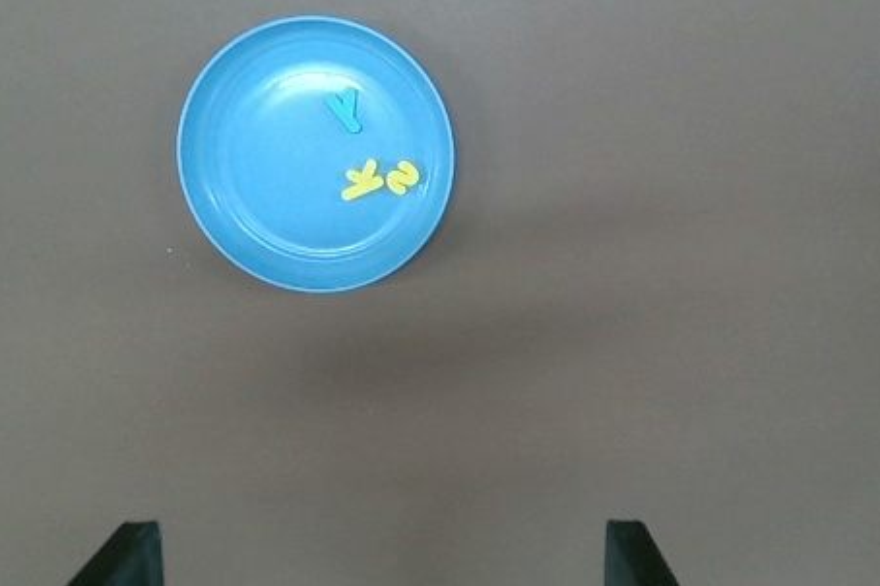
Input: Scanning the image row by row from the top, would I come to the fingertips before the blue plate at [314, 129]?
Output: No.
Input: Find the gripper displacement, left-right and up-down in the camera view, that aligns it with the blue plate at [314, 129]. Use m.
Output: For the TCP to aim directly at the blue plate at [314, 129], the required in-plane correction is 0.078 m left and 0.118 m up.
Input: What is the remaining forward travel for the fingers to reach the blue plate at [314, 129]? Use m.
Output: The remaining forward travel before the fingers are even with the blue plate at [314, 129] is 0.397 m.
